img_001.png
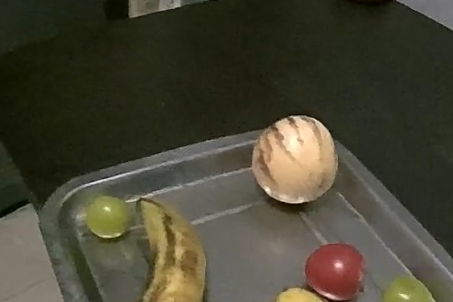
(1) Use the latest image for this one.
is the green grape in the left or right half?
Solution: left
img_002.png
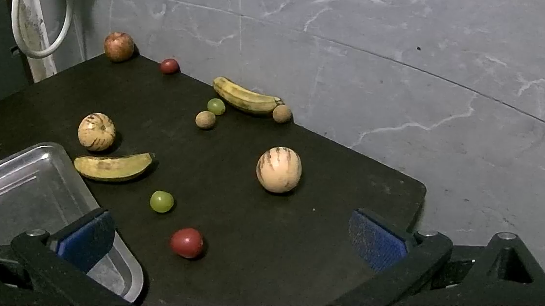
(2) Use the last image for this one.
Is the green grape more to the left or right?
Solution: left
